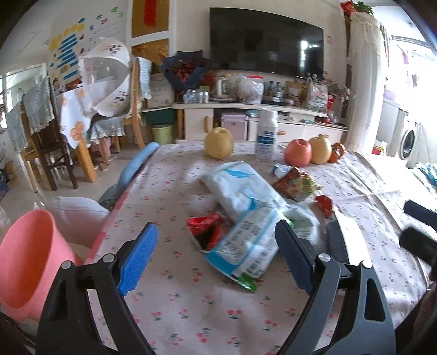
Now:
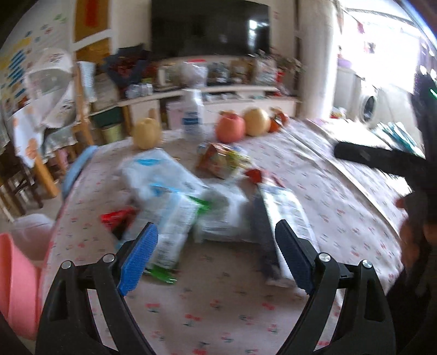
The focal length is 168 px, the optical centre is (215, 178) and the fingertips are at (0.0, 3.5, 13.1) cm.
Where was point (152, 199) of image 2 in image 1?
[250, 211]
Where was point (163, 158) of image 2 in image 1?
[251, 172]
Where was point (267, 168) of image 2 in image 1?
[330, 196]
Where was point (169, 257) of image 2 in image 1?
[261, 267]
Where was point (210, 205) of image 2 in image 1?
[295, 223]
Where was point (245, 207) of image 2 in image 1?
[320, 229]
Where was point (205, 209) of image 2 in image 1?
[293, 226]
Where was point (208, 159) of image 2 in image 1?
[288, 181]
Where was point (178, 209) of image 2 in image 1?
[274, 223]
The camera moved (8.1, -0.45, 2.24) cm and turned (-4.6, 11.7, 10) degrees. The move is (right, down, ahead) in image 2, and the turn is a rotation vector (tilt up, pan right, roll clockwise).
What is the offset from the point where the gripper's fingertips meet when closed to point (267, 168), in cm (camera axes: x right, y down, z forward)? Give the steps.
Match in image 1: (330, 196)
Lens distortion: too large to triangulate
Estimated depth ≈ 32.6 cm
Right of the camera ≈ 10.4 cm
Down from the camera ≈ -1.9 cm
Offset = (right, down, depth) − fingertips = (10.4, -1.9, 32.6) − (0.0, 3.5, 13.1) = (10.4, -5.4, 19.5) cm
If I closed now, would that point be between the fingertips? no
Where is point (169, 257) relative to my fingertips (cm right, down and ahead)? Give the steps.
Match in image 1: (261, 267)
Lens distortion: too large to triangulate
Estimated depth ≈ 16.1 cm
Right of the camera ≈ -5.0 cm
Down from the camera ≈ 8.5 cm
Offset = (right, down, depth) − fingertips = (-5.0, 8.5, 16.1) − (0.0, 3.5, 13.1) = (-5.0, 5.0, 3.0) cm
If I closed now, would that point be between the fingertips? no
